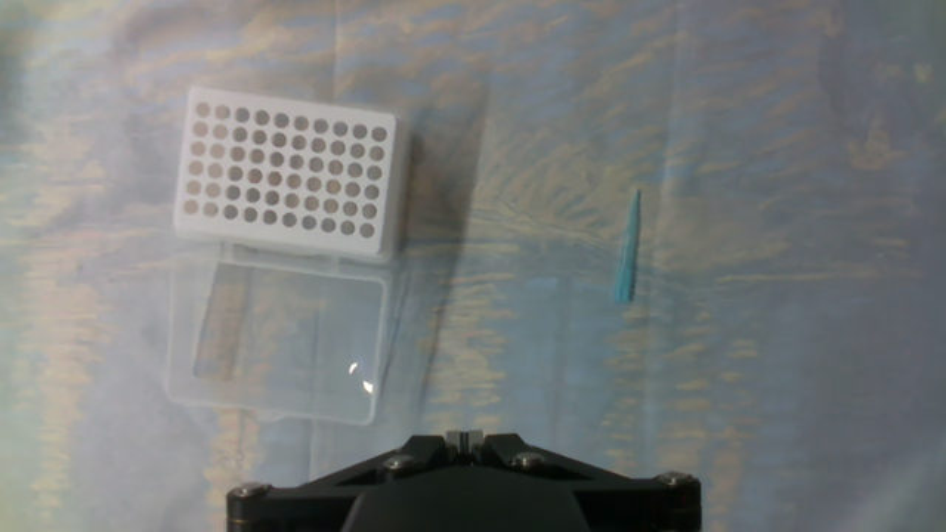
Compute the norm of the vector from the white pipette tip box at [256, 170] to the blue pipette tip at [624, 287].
22.3 centimeters
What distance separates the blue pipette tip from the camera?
40.9 centimeters
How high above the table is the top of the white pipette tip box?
5.4 centimeters
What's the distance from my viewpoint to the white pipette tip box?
35.2 centimeters
